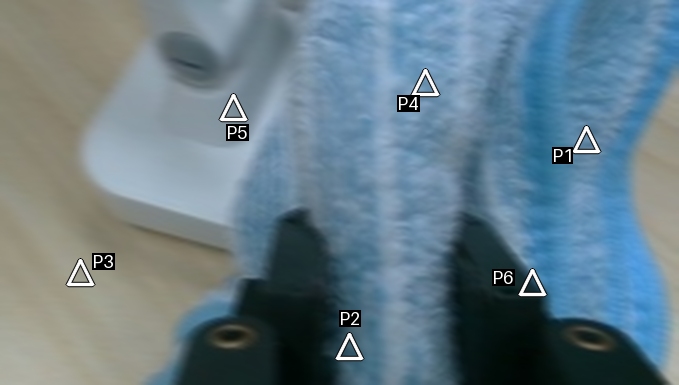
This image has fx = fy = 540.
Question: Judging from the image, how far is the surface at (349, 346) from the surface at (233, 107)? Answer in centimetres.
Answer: I'd say 7.5 centimetres.

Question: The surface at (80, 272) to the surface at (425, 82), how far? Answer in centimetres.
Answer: They're about 9.5 centimetres apart.

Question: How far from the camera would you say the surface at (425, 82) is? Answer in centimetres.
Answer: 8.1 centimetres.

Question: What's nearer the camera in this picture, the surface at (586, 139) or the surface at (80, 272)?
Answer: Should be the surface at (586, 139).

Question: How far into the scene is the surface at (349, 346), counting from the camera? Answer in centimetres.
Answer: Somewhere near 7.8 centimetres.

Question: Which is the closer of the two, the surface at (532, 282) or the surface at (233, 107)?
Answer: The nearer one is the surface at (532, 282).

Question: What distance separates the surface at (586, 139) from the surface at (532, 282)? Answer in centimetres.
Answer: Roughly 4.1 centimetres.

